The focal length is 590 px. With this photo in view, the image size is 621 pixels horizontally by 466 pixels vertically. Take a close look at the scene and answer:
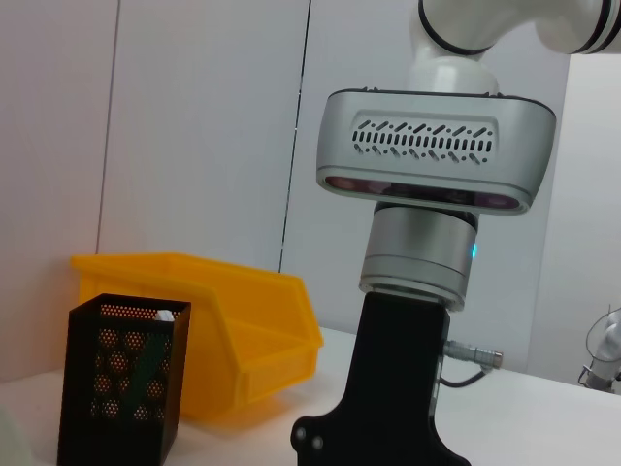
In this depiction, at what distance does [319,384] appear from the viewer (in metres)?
0.66

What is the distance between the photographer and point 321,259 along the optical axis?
96.2 cm

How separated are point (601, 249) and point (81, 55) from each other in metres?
2.25

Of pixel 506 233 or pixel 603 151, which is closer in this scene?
pixel 506 233

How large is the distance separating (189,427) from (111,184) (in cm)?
27.9

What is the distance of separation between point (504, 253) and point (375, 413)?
1.948 ft

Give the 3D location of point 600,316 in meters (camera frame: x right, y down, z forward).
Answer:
(1.166, 0.320, 2.354)

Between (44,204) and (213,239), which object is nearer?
(44,204)

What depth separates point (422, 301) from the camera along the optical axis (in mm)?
317

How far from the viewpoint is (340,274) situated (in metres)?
0.95

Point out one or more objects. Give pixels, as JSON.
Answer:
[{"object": "mesh holder", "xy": [122, 394]}]

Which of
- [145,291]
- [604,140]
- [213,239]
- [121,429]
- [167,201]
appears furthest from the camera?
[604,140]

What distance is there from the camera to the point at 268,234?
37.43 inches

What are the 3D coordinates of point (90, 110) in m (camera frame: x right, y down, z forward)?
(-0.215, -0.127, 0.600)

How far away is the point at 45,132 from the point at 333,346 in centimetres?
47.2

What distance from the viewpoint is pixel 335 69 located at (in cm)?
94.2

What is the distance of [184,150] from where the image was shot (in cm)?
74.0

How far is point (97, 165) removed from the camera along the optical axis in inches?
24.35
